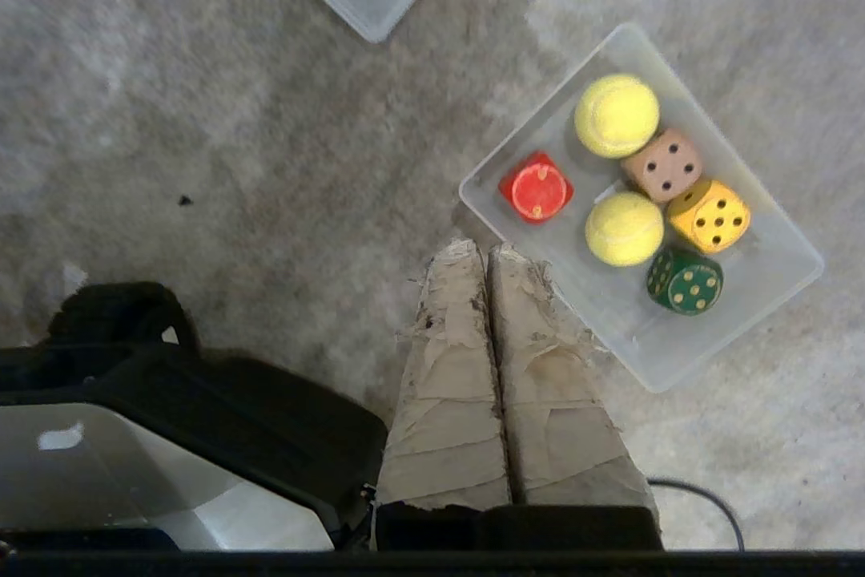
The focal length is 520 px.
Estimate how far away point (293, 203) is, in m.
0.50
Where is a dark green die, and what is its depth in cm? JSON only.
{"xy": [683, 280], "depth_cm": 45.0}
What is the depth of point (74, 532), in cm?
32.6
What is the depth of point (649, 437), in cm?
56.9
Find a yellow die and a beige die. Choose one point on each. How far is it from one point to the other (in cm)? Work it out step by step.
Yellow die: at (708, 215), depth ≈ 42.9 cm
Beige die: at (662, 164), depth ≈ 41.6 cm
Gap in the image plane ≈ 5.9 cm
Depth gap = 42.9 - 41.6 = 1.3 cm
Total distance = sqrt(gap in the image plane^2 + depth gap^2) = sqrt(5.9^2 + 1.3^2) = 6.0 cm
